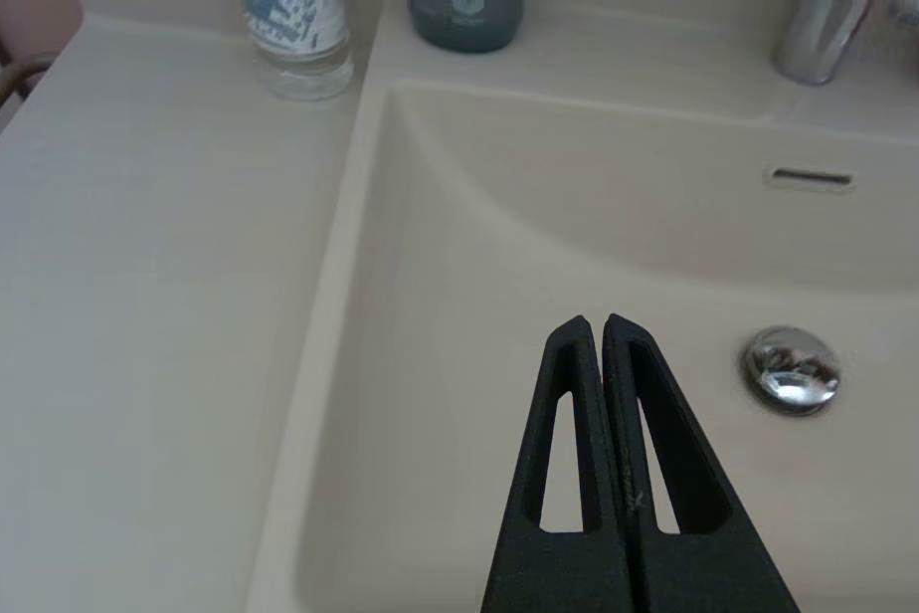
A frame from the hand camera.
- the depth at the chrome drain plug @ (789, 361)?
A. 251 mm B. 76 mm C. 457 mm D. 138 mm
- C. 457 mm
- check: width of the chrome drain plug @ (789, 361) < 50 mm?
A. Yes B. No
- B. No
